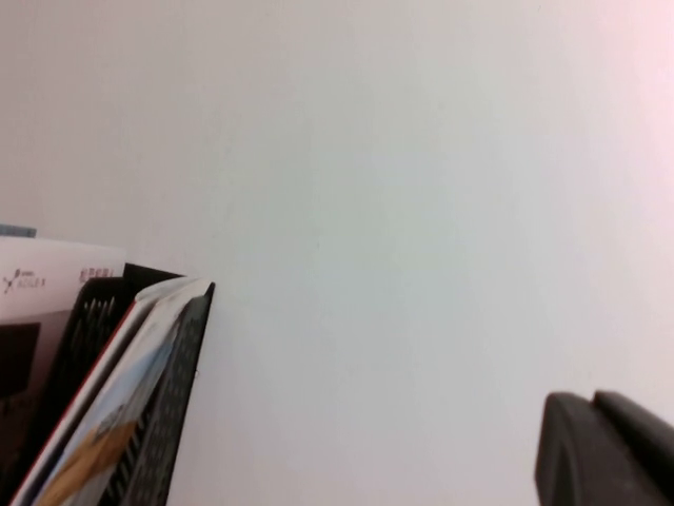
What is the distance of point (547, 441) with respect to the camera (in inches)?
4.42

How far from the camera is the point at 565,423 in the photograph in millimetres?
102

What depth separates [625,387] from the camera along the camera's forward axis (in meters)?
0.482

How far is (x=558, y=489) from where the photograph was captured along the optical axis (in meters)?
0.102

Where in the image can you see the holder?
(169, 401)

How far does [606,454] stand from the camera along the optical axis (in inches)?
3.52
